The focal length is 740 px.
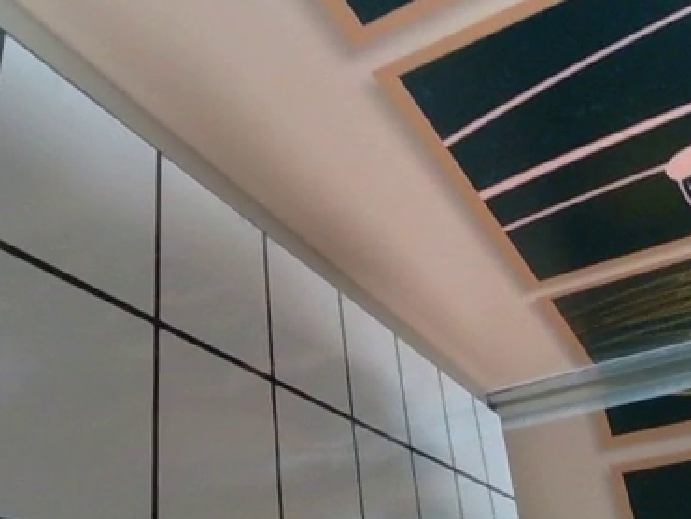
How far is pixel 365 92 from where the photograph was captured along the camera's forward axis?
425 mm

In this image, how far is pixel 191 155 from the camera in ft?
1.349

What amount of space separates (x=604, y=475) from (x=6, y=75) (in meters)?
0.768

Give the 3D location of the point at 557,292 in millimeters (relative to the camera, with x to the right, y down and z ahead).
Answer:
(191, 31, 683)

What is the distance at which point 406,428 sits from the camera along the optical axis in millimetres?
577

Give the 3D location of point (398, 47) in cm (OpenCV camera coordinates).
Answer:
(2.7, -11.1, 40.0)

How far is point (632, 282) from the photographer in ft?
2.234

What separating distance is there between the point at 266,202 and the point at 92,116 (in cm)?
15.3

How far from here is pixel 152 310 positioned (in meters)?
0.335

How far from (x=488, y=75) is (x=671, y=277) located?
0.353 metres

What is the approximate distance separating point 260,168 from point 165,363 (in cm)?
16.7

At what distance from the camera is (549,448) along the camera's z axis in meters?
0.879

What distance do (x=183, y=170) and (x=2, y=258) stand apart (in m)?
0.147

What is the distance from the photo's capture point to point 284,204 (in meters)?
0.489

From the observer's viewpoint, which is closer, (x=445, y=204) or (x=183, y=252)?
(x=183, y=252)

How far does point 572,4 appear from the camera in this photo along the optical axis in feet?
1.285

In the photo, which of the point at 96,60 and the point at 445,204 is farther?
the point at 445,204

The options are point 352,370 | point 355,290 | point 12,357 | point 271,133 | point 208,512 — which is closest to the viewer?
point 12,357

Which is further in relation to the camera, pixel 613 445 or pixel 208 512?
pixel 613 445

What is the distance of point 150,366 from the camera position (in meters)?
0.320

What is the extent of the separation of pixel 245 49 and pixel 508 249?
11.81 inches

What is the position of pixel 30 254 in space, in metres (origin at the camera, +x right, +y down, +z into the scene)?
(-0.121, -0.002, 0.277)

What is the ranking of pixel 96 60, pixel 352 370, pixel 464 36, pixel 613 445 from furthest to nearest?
pixel 613 445, pixel 352 370, pixel 464 36, pixel 96 60
